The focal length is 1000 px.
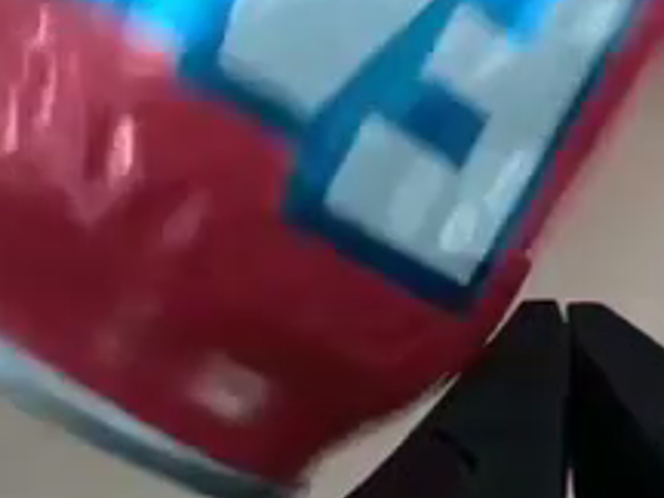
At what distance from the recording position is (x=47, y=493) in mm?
141

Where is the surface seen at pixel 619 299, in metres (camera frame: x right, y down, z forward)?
(0.053, 0.009, 0.180)

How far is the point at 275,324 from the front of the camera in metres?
0.081

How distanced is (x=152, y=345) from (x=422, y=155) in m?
0.026

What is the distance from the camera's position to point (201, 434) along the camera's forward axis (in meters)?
0.083

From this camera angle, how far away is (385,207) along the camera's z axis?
3.12 inches

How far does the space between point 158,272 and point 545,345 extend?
36mm

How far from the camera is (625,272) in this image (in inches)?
7.09

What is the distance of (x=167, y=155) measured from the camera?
0.075m

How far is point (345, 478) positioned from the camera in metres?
0.158

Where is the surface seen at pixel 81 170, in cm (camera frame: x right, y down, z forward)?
(-1.8, -0.6, 7.5)

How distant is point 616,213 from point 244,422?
0.112 m

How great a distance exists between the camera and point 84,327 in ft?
0.260

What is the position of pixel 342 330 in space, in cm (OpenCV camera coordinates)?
(0.1, 0.6, 8.2)

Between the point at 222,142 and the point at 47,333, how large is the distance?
0.020m

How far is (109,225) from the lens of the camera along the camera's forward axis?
0.076 m

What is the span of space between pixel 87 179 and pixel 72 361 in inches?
0.57
